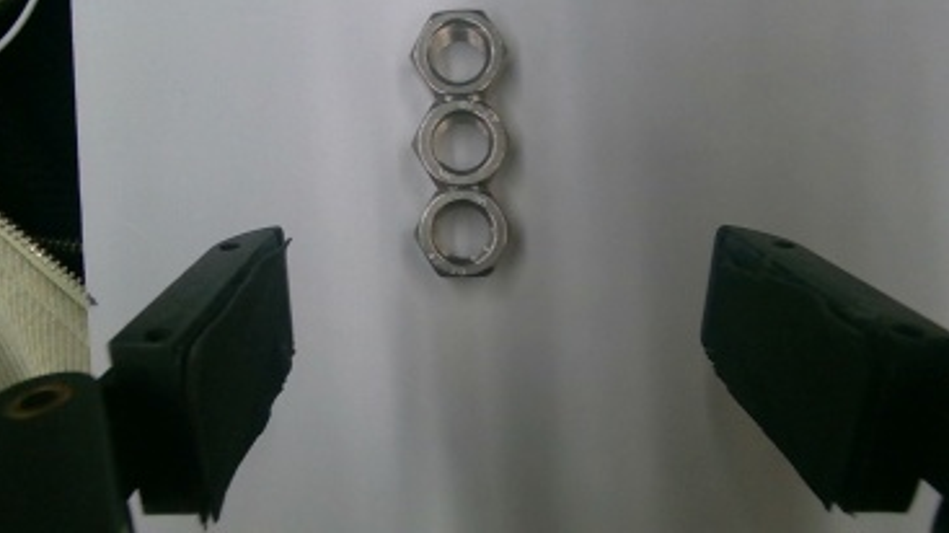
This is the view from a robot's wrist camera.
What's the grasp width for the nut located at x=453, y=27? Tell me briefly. Best guess: 2.1 cm.
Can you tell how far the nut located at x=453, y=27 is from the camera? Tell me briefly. Close to 13.6 cm.
